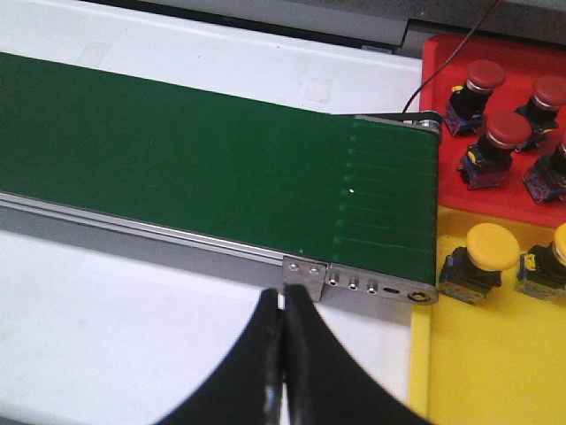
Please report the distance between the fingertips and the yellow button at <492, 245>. 0.250 m.
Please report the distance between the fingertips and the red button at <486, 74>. 0.393 m.
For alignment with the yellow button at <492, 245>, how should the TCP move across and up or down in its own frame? Right: 0.148 m, down: 0.069 m.
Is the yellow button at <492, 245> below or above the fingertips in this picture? Above.
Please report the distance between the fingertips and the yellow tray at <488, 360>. 0.295 m.
